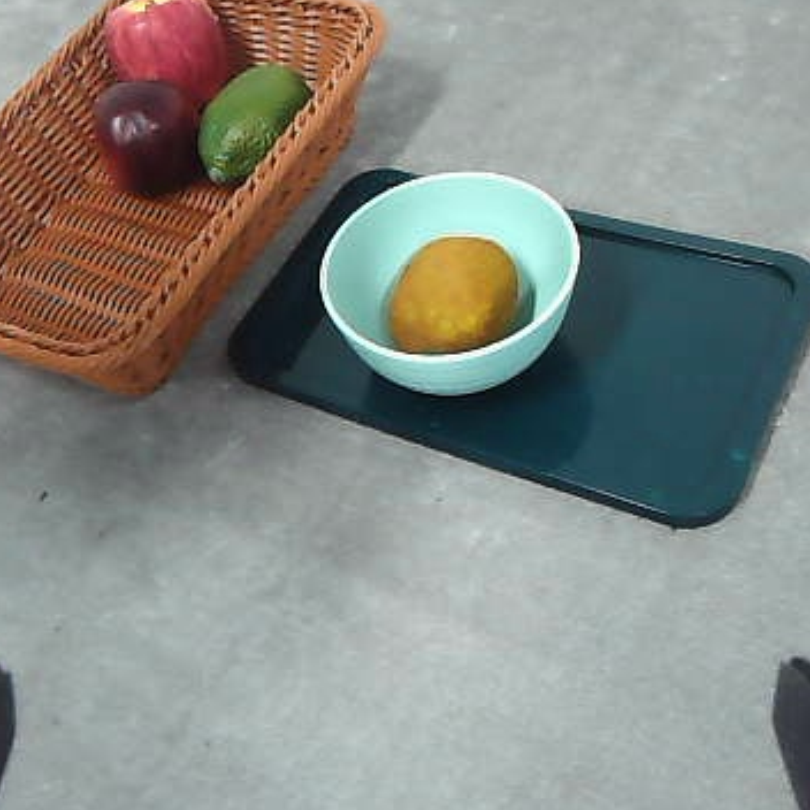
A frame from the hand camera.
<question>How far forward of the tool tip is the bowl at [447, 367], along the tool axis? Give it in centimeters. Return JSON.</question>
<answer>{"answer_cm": 32.2}</answer>
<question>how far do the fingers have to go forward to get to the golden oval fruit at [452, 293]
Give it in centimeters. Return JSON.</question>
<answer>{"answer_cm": 36.0}</answer>
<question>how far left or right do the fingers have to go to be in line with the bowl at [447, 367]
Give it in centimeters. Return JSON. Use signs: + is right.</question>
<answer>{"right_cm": 2.3}</answer>
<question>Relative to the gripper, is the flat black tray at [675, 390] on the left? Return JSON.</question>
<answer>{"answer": false}</answer>
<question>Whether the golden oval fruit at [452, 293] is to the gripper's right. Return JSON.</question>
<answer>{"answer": true}</answer>
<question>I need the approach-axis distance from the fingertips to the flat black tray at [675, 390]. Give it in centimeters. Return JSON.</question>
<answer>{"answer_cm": 35.1}</answer>
